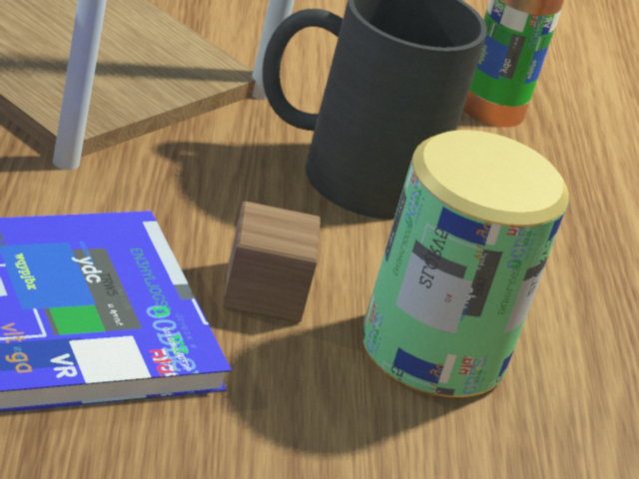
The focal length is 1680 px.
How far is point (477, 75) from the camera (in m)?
1.02
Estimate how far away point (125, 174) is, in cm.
90.1
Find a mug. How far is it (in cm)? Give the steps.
Location: (379, 93)
Edges: (263, 61), (458, 122)
Apparent size = sqrt((458 - 263)^2 + (122 - 61)^2) = 204 px
True size: about 11.2 cm
Distance = focal length * true size / apparent size = 1680 * 11.2 / 204 = 92.2 cm
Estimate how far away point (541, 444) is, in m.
0.79
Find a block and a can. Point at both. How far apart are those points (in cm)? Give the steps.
Block: pixel (272, 261), depth: about 80.7 cm
Can: pixel (462, 262), depth: about 75.7 cm
Offset in the image plane: about 8.7 cm
Depth offset = 80.7 - 75.7 = 5.0 cm
Straight-line distance = sqrt(offset in the image plane^2 + depth offset^2) = sqrt(8.7^2 + 5.0^2) = 10.0 cm
